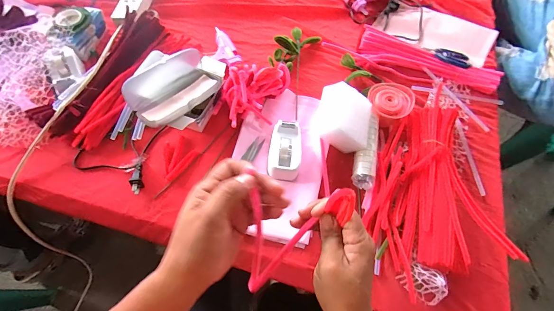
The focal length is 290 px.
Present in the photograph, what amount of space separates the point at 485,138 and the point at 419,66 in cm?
19.8

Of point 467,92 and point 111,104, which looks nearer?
point 111,104

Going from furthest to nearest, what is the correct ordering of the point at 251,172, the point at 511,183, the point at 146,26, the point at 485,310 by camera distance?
the point at 511,183, the point at 146,26, the point at 485,310, the point at 251,172

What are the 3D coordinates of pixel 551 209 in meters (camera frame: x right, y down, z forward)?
(0.982, 0.192, 1.048)

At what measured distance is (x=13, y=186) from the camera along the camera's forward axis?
0.482 meters

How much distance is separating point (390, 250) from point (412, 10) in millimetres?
588

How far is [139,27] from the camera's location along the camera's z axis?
591 mm

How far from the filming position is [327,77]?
2.041ft

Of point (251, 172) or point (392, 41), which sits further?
point (392, 41)

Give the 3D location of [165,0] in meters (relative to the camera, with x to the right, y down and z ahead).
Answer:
(-0.265, -0.369, 0.698)

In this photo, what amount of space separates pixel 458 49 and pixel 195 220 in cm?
71.0

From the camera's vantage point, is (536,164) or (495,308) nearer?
(495,308)

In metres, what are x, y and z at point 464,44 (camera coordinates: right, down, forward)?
(0.426, -0.253, 0.667)

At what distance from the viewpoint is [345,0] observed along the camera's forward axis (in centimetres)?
70.0

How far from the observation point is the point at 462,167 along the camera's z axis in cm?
53.9

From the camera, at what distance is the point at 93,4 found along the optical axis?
0.674 metres

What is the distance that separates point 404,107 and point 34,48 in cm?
71.7

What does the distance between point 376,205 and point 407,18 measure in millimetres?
499

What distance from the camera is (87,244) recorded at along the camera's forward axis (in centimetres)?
93.9

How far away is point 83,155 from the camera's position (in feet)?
1.665

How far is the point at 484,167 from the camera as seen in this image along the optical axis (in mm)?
545

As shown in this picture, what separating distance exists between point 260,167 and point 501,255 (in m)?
0.421

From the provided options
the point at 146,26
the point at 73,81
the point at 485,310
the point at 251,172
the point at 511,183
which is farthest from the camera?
the point at 511,183
